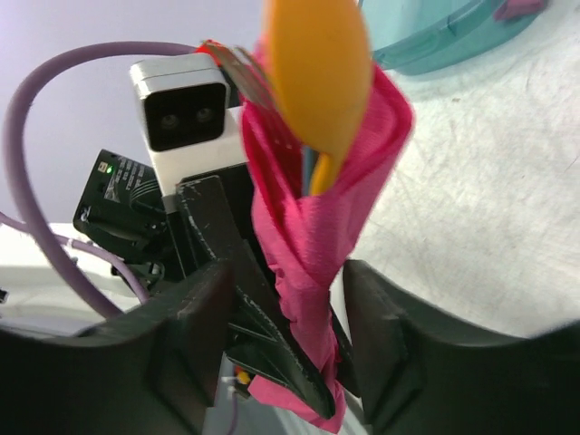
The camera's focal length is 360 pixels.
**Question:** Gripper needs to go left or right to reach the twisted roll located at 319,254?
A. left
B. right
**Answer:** B.

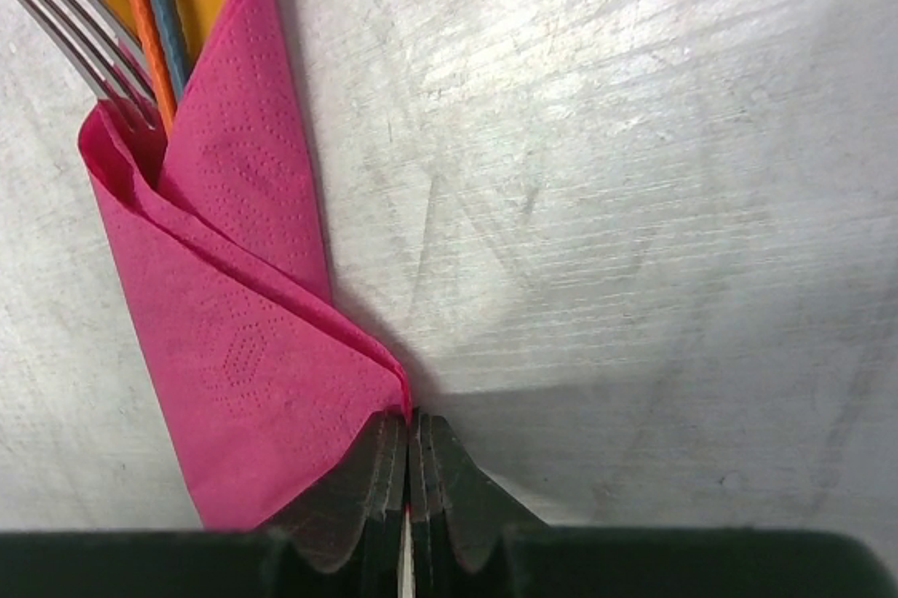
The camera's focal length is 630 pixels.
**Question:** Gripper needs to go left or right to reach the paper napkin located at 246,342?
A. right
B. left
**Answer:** B.

